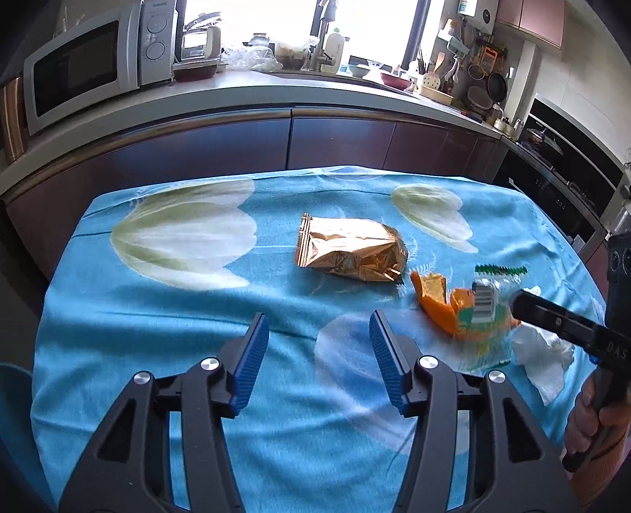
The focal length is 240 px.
Identify whichever of the spot at pixel (376,241) and the spot at pixel (518,205) lies farther from the camera.
=> The spot at pixel (518,205).
Identify whichever of the spot at pixel (499,380) and the spot at pixel (257,155) lies farther from the camera.
=> The spot at pixel (257,155).
Identify whichever of the spot at pixel (322,121) and the spot at pixel (432,285) lies farther from the camera.
=> The spot at pixel (322,121).
